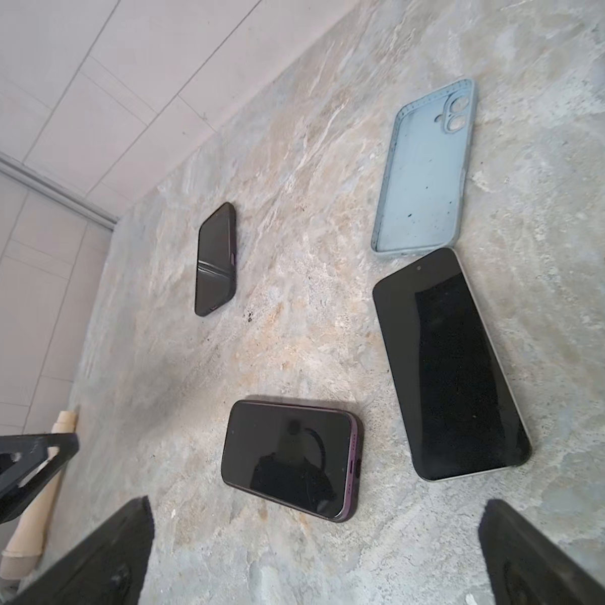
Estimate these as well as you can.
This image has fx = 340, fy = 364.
(1) Which way should the bare silver-edged phone be pushed to move it toward the nearest side edge of the photo, left or right?
(A) right (B) left
Solution: (A)
(2) If the arm jogs its gripper a bit to the left in the camera image, does that move it toward or away from the bare silver-edged phone?
(A) toward (B) away from
Solution: (B)
